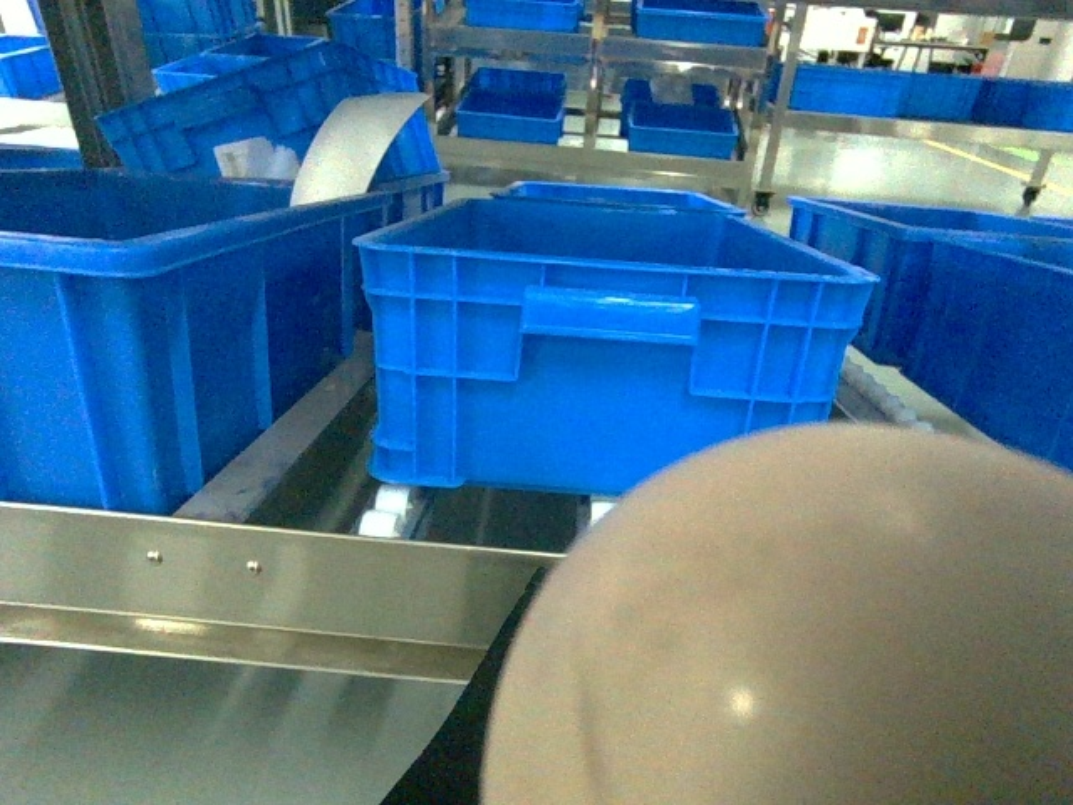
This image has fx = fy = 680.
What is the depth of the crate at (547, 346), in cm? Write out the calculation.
Real size ≈ 29.4 cm
Edges: (376, 337), (840, 362)
Size in pixels = sqrt((840 - 376)^2 + (362 - 337)^2) = 465 px
Depth = focal length * real size / size in pixels = 680 * 29.4 / 465 = 43.0 cm
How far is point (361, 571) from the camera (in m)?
0.388
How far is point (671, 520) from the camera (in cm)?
8.7
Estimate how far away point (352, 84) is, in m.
0.801
